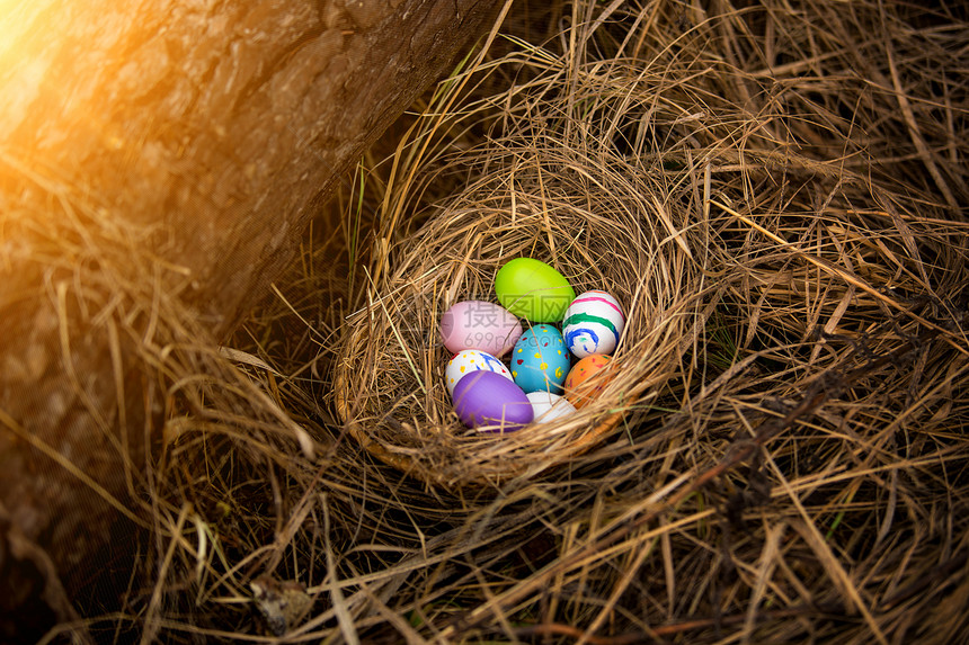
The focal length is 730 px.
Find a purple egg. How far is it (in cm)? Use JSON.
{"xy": [491, 402], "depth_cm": 44.5}
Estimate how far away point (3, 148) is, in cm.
34.9
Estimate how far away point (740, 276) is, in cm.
47.7
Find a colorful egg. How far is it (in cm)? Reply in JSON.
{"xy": [533, 290], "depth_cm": 51.1}
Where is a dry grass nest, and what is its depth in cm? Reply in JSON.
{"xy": [468, 261], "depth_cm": 52.8}
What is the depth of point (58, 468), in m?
0.34
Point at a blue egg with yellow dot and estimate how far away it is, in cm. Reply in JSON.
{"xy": [540, 360], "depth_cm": 49.3}
